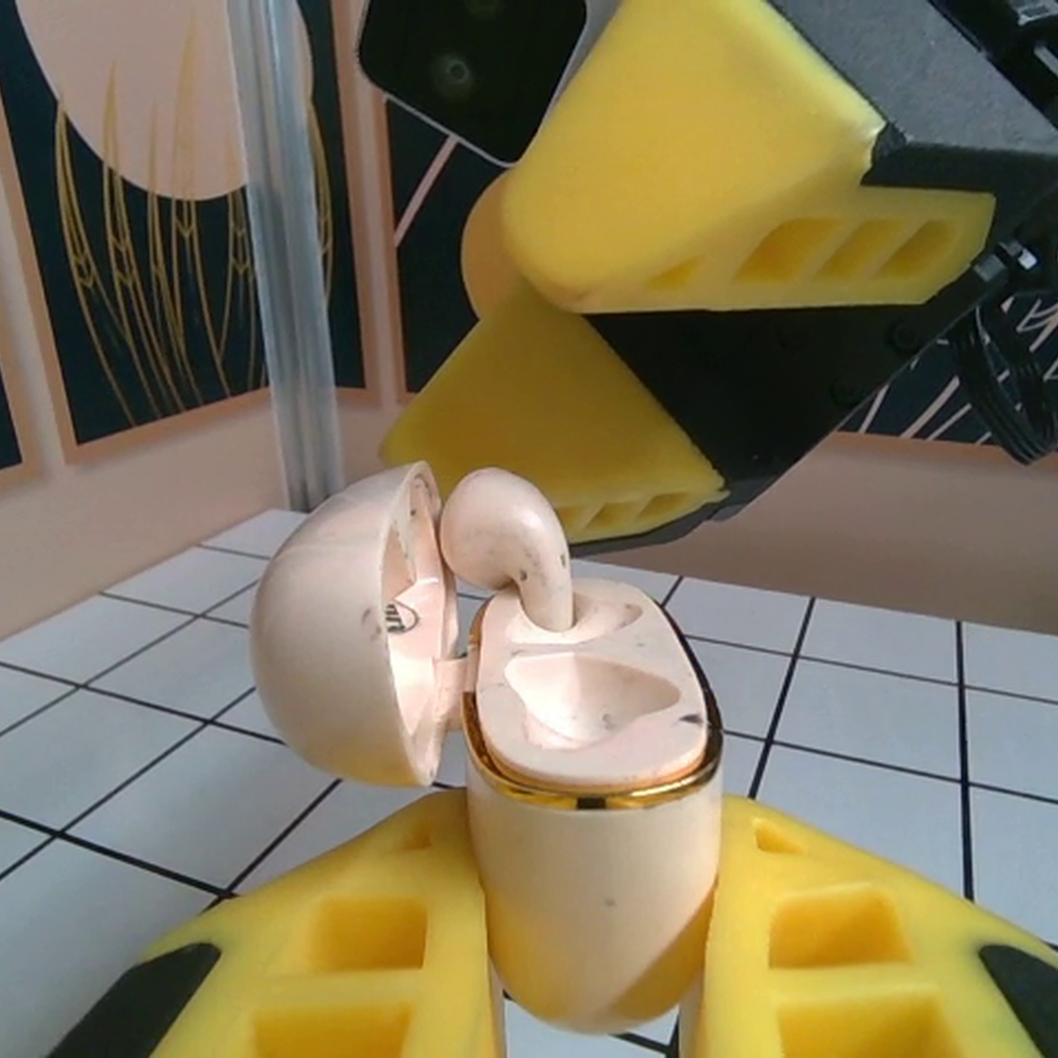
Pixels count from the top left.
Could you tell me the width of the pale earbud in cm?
1.5
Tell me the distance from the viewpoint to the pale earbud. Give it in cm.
9.1
